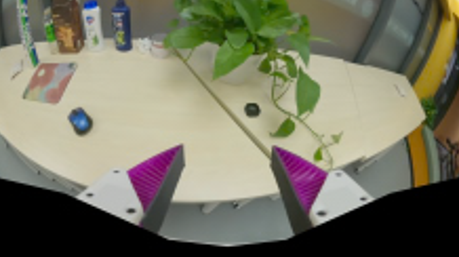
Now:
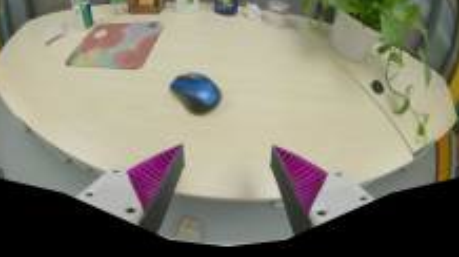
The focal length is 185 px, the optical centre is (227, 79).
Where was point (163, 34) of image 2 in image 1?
[76, 73]
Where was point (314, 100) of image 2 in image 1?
[162, 127]
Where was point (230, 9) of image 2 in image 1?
[125, 46]
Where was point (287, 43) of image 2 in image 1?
[162, 74]
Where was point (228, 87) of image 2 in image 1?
[100, 116]
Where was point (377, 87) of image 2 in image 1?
[253, 109]
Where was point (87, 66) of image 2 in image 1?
[33, 100]
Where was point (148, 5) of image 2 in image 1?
[70, 47]
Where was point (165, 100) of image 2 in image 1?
[66, 125]
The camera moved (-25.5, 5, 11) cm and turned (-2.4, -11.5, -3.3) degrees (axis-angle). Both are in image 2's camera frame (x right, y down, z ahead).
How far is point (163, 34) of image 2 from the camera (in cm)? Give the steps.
In image 1: (76, 73)
Lens distortion: too large to triangulate
Depth ≈ 45.3 cm
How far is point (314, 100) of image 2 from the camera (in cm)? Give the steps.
In image 1: (162, 127)
Lens distortion: too large to triangulate
Depth ≈ 34.2 cm
